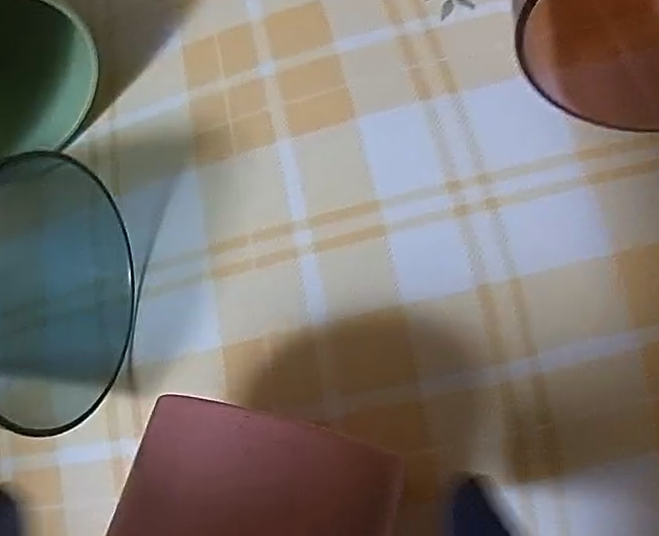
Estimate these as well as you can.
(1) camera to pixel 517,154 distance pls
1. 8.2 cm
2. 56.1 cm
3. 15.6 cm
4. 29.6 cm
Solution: 3
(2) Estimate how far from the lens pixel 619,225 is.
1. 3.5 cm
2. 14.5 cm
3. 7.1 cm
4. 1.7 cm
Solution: 2
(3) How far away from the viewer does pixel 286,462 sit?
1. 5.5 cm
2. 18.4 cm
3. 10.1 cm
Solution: 3
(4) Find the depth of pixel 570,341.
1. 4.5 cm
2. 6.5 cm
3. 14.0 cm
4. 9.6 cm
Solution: 3
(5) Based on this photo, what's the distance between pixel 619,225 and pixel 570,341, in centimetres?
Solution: 3.2 cm.
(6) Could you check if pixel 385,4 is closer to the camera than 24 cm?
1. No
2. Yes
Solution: 2
